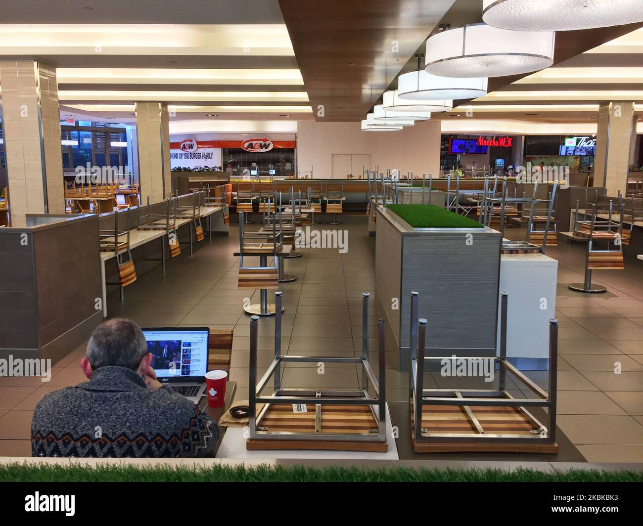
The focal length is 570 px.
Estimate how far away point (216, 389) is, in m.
2.25
